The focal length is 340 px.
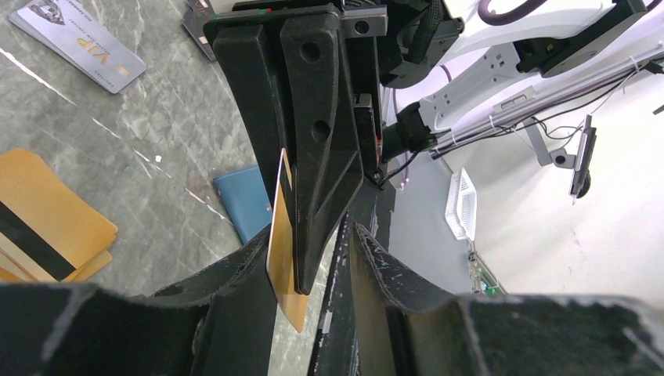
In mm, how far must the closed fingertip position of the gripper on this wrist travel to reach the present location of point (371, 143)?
66

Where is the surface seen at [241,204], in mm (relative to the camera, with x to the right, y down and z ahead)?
(-97, 16, 365)

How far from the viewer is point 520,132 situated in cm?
94.8

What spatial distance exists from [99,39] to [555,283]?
2.220 meters

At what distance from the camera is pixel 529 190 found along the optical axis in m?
1.345

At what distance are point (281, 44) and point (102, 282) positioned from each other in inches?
9.10

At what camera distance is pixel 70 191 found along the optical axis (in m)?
0.249

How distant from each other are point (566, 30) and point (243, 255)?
41.0 centimetres

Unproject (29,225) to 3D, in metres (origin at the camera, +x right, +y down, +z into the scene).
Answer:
(-0.202, 0.023, 0.223)

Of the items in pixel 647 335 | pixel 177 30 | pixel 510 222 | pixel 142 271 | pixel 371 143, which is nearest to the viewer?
pixel 647 335

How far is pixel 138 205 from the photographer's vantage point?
0.968ft

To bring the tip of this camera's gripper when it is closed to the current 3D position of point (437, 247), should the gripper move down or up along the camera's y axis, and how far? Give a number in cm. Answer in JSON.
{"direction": "down", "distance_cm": 11.6}

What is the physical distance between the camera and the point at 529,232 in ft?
5.063

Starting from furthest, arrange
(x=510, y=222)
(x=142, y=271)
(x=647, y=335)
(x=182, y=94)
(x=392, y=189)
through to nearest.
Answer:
(x=510, y=222)
(x=392, y=189)
(x=182, y=94)
(x=142, y=271)
(x=647, y=335)

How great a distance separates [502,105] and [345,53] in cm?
88.2

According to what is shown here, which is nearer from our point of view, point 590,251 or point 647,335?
point 647,335

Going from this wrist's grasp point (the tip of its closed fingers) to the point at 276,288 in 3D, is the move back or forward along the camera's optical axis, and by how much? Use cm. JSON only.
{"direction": "back", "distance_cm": 2.9}

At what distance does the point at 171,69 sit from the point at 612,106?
3.804 ft

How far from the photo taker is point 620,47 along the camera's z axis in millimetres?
734

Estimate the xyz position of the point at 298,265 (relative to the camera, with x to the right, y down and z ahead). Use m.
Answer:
(-0.015, 0.035, 0.160)

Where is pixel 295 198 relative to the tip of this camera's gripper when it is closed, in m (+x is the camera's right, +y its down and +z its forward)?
(-0.010, -0.014, 0.008)

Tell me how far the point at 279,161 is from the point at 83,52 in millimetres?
268

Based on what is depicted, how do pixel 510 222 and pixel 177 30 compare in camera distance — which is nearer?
pixel 177 30

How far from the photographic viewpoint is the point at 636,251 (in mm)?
1552

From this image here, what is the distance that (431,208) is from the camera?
848 millimetres

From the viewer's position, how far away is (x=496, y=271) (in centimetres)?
182.1

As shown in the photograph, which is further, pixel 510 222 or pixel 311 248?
pixel 510 222
